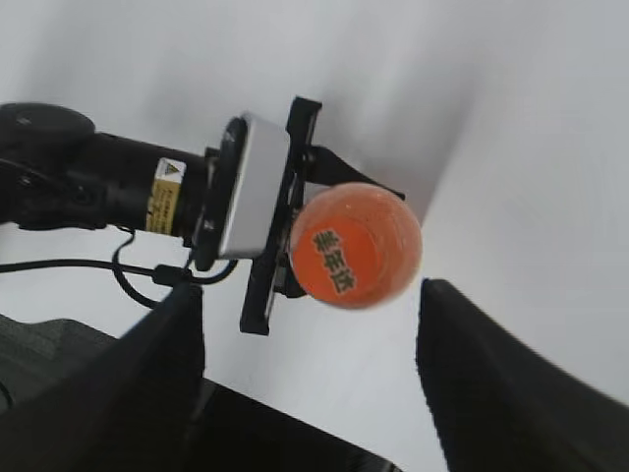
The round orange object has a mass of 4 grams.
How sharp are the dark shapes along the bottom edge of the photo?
Blurry and out of focus
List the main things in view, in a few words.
Robot gripper, cable, round orange object, pale surface
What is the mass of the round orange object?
The round orange object has a mass of 4 grams.
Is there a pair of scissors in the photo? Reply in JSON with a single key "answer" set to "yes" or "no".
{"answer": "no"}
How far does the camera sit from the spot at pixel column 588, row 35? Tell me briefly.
36.0 cm or so.
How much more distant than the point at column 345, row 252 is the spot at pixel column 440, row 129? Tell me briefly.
22.1 cm more distance.
